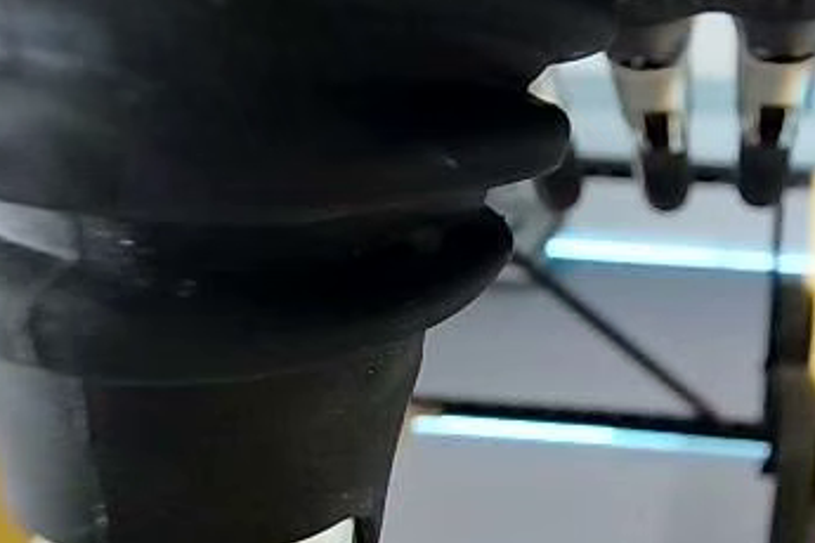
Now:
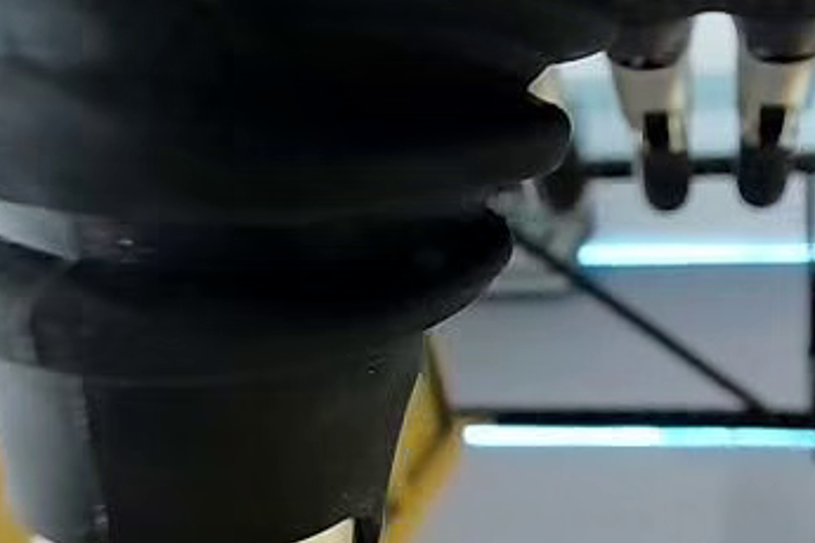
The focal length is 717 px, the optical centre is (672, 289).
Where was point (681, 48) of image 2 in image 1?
on the gripper
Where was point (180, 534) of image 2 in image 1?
on the gripper
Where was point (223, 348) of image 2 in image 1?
on the gripper
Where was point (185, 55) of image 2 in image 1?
on the gripper
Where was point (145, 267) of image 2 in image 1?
on the gripper
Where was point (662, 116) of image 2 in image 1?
on the gripper
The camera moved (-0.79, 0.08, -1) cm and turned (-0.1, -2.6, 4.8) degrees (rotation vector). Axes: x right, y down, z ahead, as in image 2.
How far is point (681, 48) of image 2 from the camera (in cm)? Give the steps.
Match in image 1: it moves with the camera, so can't triangulate
Depth ≈ 12.0 cm
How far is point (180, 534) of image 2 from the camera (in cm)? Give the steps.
Match in image 1: it moves with the camera, so can't triangulate
Depth ≈ 6.1 cm
